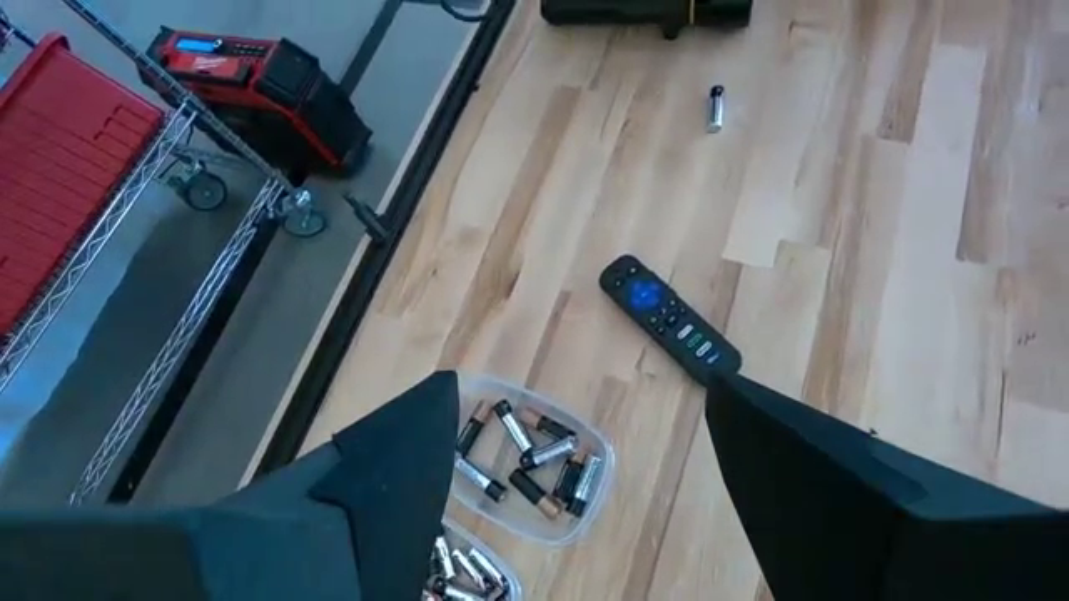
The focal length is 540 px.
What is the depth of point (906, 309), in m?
0.430
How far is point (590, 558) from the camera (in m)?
0.415
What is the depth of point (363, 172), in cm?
155.0
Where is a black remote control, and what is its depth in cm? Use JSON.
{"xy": [652, 303], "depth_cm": 45.9}
